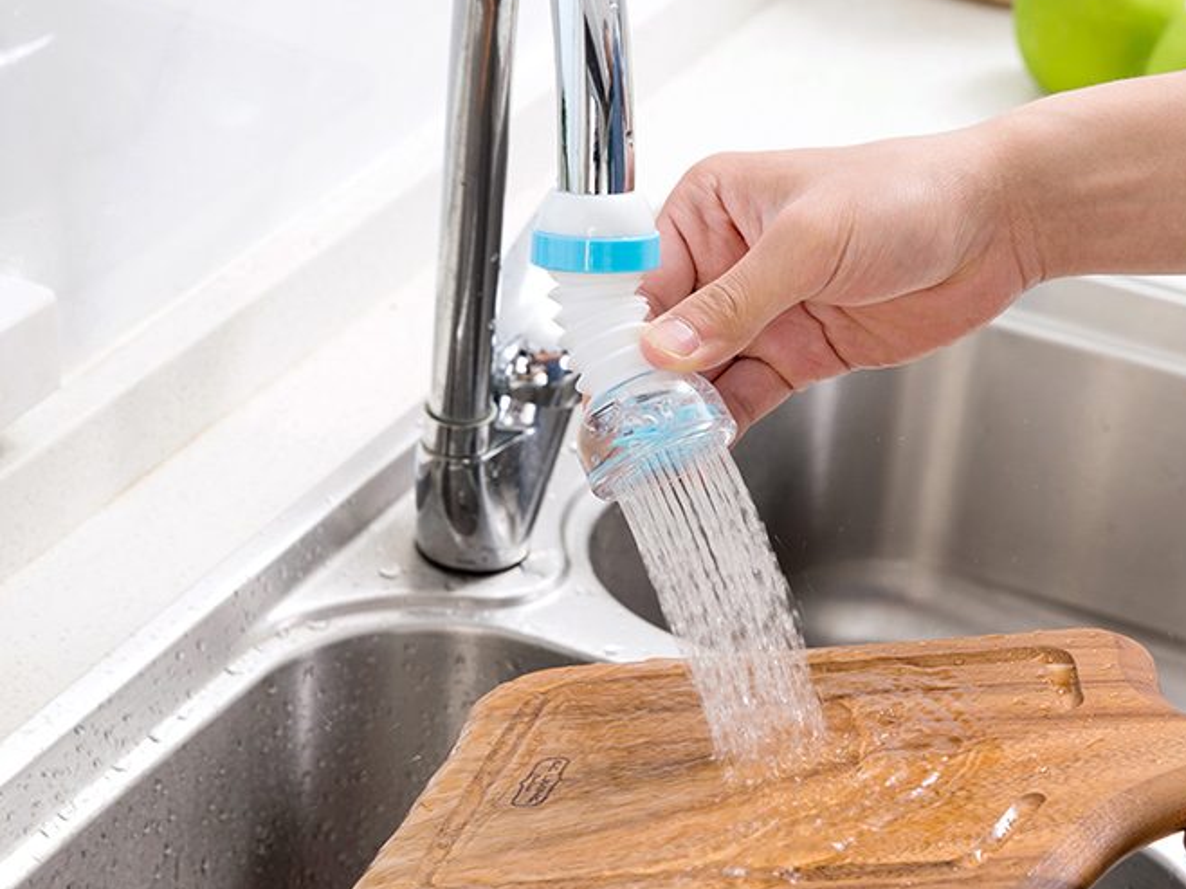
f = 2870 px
Prompt: Can u tell how long the blue ring on filter is
Answer in millimetres.
Response: 37 millimeters.

Prompt: The water filter attachment length? Answer in millimetres.
Response: 85 millimeters.

Prompt: The green apple located at column 1094, row 6 or the blue ring on filter: which one is farther away from the camera?
Response: The green apple.

